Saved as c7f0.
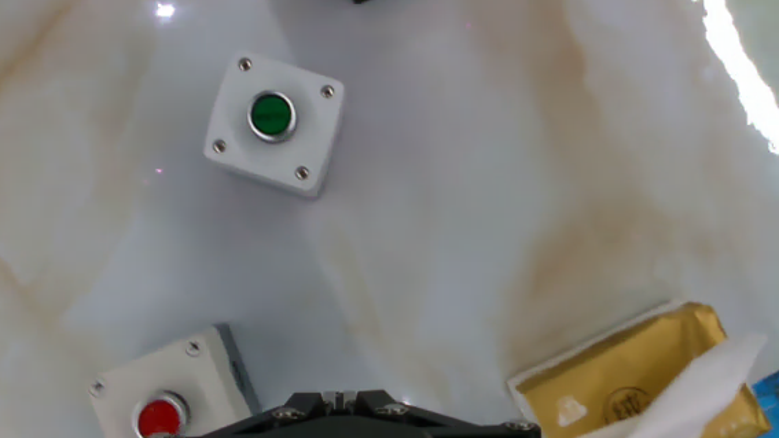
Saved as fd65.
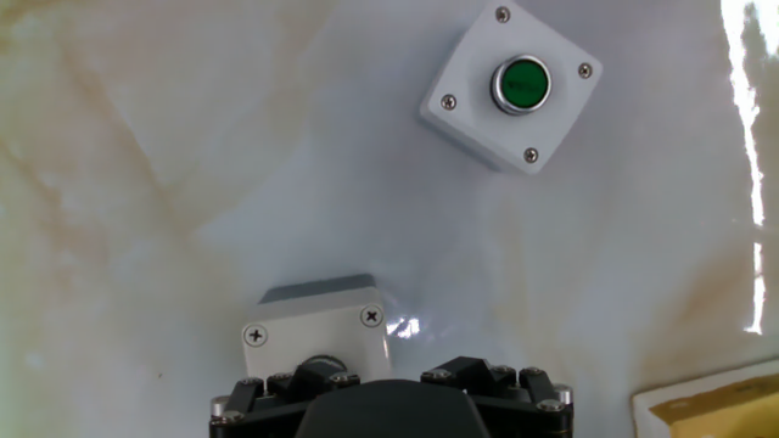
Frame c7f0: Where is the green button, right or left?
left
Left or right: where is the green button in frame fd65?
right
